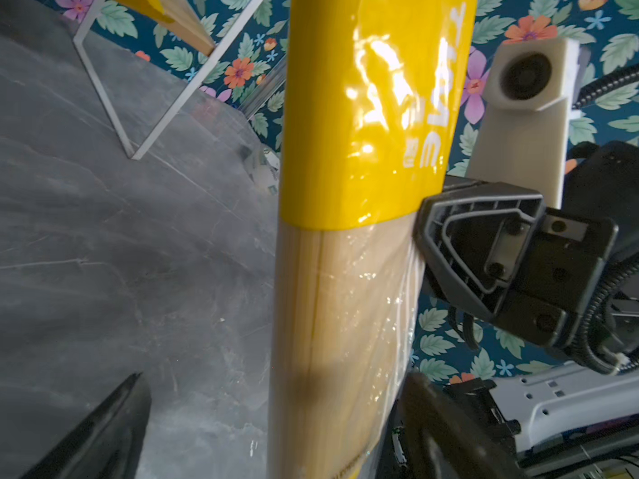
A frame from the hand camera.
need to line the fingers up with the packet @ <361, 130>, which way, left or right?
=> Right, that's it.
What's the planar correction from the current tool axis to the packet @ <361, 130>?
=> Go 0.9 in to the right and 2.7 in up.
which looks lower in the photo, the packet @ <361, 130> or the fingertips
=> In the photo, the fingertips appear lower than the packet @ <361, 130>.
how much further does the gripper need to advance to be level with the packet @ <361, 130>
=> I'd say 1.0 in.
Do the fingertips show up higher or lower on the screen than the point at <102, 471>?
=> In the photo, the fingertips appear higher than the point at <102, 471>.
